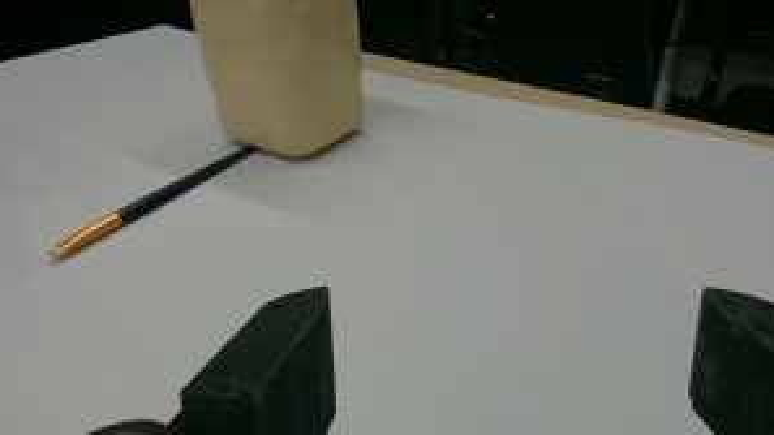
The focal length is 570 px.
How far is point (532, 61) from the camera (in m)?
1.941
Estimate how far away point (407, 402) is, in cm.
22.2
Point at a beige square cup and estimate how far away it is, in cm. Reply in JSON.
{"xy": [277, 22], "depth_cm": 32.1}
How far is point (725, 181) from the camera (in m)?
0.375
